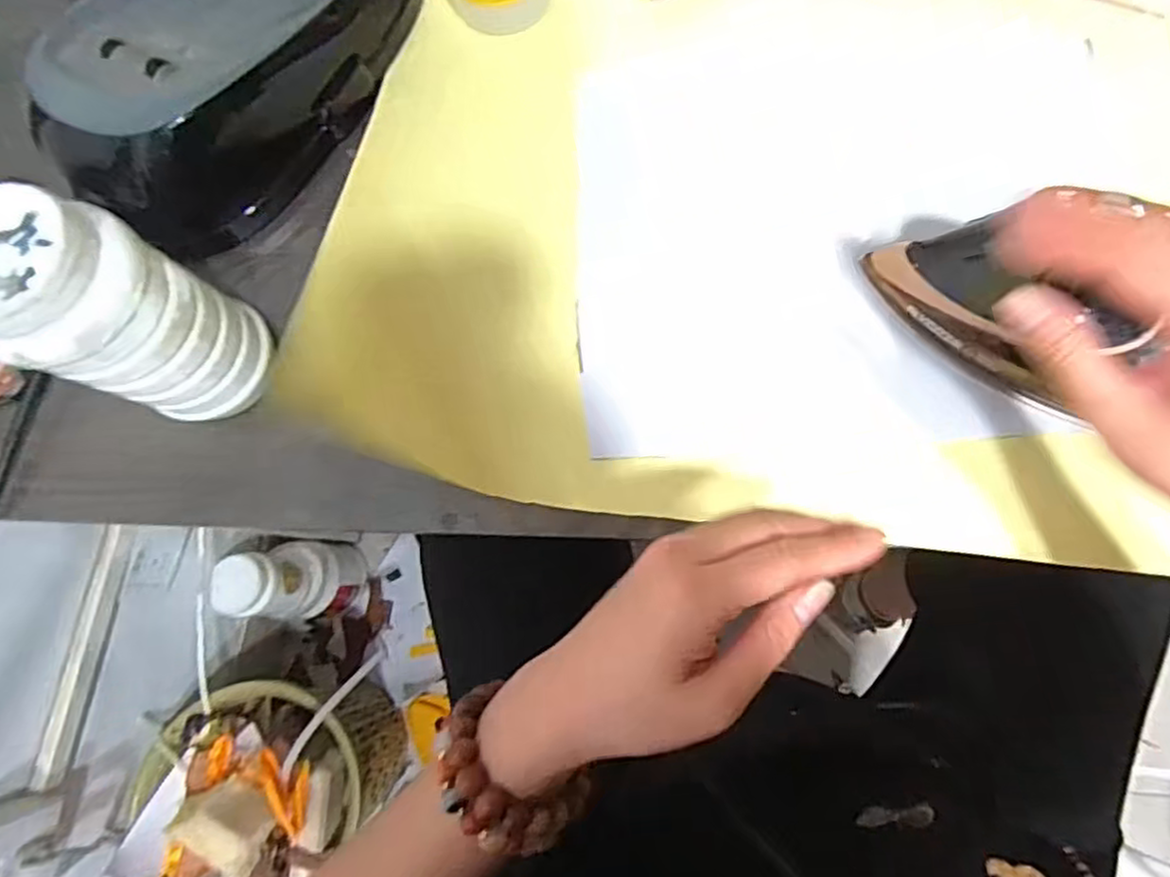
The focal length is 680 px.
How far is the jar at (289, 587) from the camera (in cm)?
98.0
